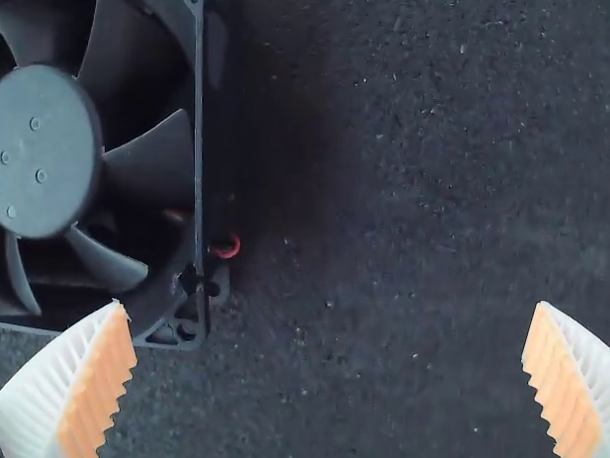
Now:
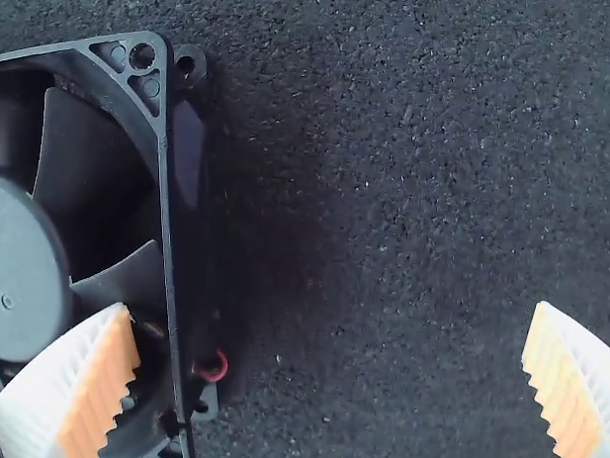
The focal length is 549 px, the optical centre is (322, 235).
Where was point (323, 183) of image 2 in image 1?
[327, 79]
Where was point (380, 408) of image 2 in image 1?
[379, 292]
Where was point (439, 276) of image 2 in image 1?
[429, 162]
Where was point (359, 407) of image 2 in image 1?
[360, 290]
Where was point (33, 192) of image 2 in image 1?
[78, 75]
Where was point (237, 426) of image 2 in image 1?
[246, 315]
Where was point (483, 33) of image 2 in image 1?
out of view
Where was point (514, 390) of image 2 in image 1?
[504, 279]
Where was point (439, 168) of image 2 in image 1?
[425, 68]
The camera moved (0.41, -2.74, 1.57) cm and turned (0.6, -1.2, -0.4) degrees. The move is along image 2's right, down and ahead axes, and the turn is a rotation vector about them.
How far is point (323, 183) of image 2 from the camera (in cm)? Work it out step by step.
In image 1: (327, 79)
Lens distortion: small
Without the rotation = (327, 79) rotated by (-0.6, 1.2, 0.4) degrees = (340, 85)
Parallax in y = 85 - 183 = -98 px
Pixels from centre = 85 - 235 = -150 px
Depth = (focal length * move down - pixels from centre * move ahead) / parallax = (549 * (-2.74) - (-150) * 1.57) / (-98) = (-1504.26 - (-235.5)) / (-98) = -1268.76 / (-98) = 12.9 cm
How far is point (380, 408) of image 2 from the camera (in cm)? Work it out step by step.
In image 1: (379, 292)
Lens distortion: too large to triangulate
Depth by eye ≈ 13.4 cm
